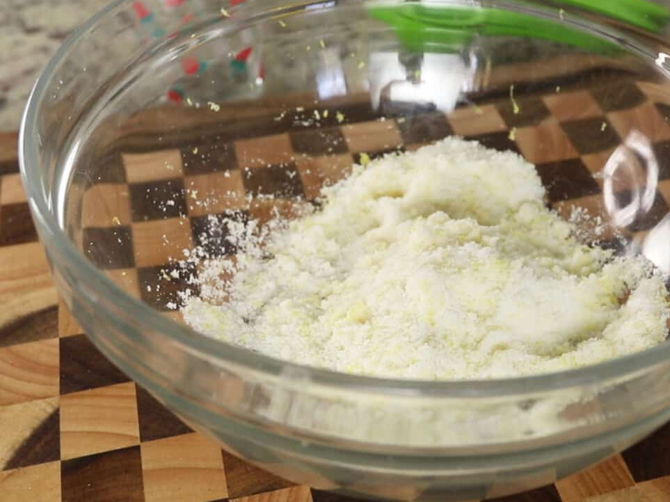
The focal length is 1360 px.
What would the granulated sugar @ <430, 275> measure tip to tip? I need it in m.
0.150 meters
